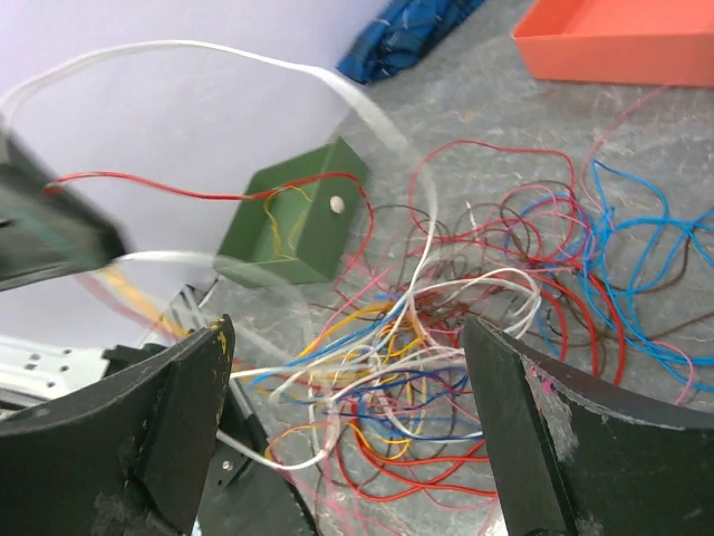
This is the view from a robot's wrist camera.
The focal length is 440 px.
The estimated depth of point 75,267 from the camera is 15.1 cm.
distance from point 484,509 to point 602,250 is roughly 21.7 cm
Measured in 3D, the distance from point 75,267 to point 171,456 is 8.9 cm.
As far as I can tell, point 266,49 is 70.2 cm from the camera.
The camera is separated from point 607,25 by 45.9 cm.
Between point 602,250 and point 171,456, the one that lies farther from the camera is point 602,250.
The picture puts point 484,509 at a depth of 30.7 cm.
